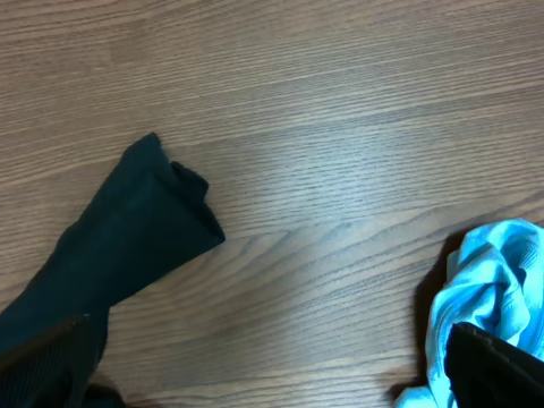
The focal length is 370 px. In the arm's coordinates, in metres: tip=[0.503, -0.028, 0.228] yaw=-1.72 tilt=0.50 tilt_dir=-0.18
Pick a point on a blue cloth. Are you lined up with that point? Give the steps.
Blue cloth: at (540, 287)
Spot straight below the gripper: (267, 254)
Gap right in the picture ≈ 0.214 m
Gap up in the picture ≈ -0.020 m
Picture right, in the arm's axes = (cos(yaw), sin(yaw)) = (cos(-1.72), sin(-1.72)) = (-0.149, -0.989)
Picture up, in the arm's axes = (-sin(yaw), cos(yaw)) = (0.989, -0.149)
Move = gap right × picture right + gap up × picture up = 0.214 × (-0.149, -0.989) + (-0.020) × (0.989, -0.149) = (-0.052, -0.209) m
Goal = tip + move = (0.503, -0.028) + (-0.052, -0.209) = (0.451, -0.237) m
Length of the move = √((-0.052)² + (-0.209)²) = 0.215 m
Lined up (within 0.02 m)? 0.215 ≥ 0.02, so no
